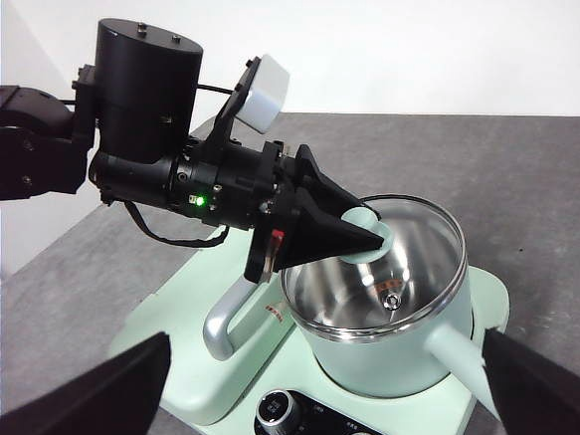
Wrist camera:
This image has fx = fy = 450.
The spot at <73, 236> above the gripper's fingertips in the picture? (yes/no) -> yes
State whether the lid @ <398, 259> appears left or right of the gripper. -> right
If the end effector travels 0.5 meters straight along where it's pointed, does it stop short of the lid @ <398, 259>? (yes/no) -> no
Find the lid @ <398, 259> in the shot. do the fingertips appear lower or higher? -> lower
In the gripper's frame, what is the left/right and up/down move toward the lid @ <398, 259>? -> 0.063 meters right and 0.089 meters down
